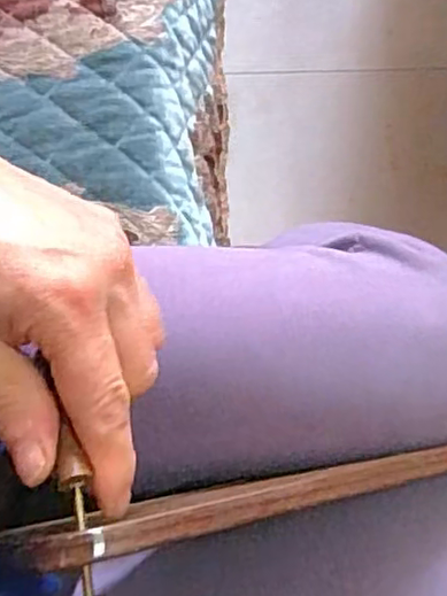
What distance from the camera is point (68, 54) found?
1.654 ft

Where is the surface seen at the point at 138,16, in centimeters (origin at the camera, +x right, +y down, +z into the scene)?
(-6.5, -21.5, 50.2)

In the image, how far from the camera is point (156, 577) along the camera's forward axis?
35.6cm

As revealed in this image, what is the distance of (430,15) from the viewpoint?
86.3cm

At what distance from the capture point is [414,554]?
12.50 inches

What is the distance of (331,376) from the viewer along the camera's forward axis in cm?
34.3

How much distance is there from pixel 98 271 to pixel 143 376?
48 millimetres

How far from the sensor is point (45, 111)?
504 mm

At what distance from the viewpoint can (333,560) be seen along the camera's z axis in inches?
12.80

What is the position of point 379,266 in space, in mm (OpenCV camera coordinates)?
(88, -18, 369)

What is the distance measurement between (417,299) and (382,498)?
10.0cm

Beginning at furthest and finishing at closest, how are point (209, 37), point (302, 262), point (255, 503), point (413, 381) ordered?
point (209, 37), point (302, 262), point (413, 381), point (255, 503)

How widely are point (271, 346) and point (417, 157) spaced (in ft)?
1.946

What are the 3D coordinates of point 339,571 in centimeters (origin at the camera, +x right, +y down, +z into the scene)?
(5.5, 12.2, 32.2)

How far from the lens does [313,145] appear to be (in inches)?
34.52

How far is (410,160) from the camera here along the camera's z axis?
33.66 inches

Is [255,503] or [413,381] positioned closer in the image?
[255,503]

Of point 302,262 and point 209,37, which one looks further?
point 209,37

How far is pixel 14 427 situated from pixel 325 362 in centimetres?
15.5

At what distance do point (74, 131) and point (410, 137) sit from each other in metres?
0.516

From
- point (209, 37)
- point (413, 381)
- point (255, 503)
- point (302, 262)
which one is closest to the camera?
point (255, 503)

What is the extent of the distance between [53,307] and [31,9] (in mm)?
368
